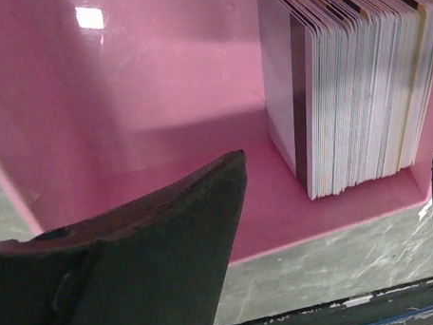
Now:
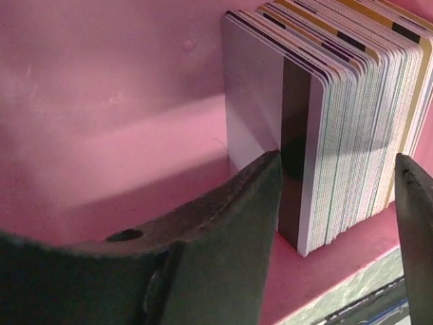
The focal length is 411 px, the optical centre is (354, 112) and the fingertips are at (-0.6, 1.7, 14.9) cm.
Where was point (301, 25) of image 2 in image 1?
out of view
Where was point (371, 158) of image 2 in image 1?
[373, 116]
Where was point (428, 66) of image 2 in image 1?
[426, 30]
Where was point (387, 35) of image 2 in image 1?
[388, 0]
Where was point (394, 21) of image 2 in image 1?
out of view
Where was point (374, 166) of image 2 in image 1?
[378, 125]
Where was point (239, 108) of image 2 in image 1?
[275, 67]
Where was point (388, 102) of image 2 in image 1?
[386, 58]
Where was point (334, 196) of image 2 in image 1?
[337, 149]
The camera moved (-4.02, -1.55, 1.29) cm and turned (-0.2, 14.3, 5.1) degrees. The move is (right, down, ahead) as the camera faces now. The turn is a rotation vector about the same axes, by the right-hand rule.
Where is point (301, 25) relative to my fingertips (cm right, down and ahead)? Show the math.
Same point in image 1: out of view, so can't triangulate
Estimated depth ≈ 14.1 cm
Right of the camera = (x - centre x) · depth / focal length = (301 - 354) · 14.1 / 411 = -1.8 cm
Down from the camera = (y - centre y) · depth / focal length = (25 - 112) · 14.1 / 411 = -3.0 cm
Offset = (right, down, depth) - fingertips = (-1.8, -3.0, 14.1) - (-0.6, 1.7, 14.9) = (-1.2, -4.7, -0.8) cm
Between the fingers? no
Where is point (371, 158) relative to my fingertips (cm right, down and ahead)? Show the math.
Same point in image 1: (373, 116)
Lens distortion: small
With the camera's turn undone = (373, 116) rotated by (0.2, -14.3, -5.1) degrees = (270, 118)
Disparity in x = 270 - 371 = -101 px
Pixels from centre = 270 - 354 = -84 px
Depth = (focal length · move right - pixels from centre · move ahead) / disparity = (411 · (-4.02) - (-84) · 1.29) / (-101) = (-1652.22 - (-108.36)) / (-101) = -1543.86 / (-101) = 15.3 cm
Right of the camera = (x - centre x) · depth / focal length = (371 - 354) · 15.3 / 411 = 0.6 cm
Down from the camera = (y - centre y) · depth / focal length = (158 - 112) · 15.3 / 411 = 1.7 cm
Offset = (right, down, depth) - fingertips = (0.6, 1.7, 15.3) - (-0.6, 1.7, 14.9) = (1.2, 0.0, 0.4) cm
Between the fingers? yes
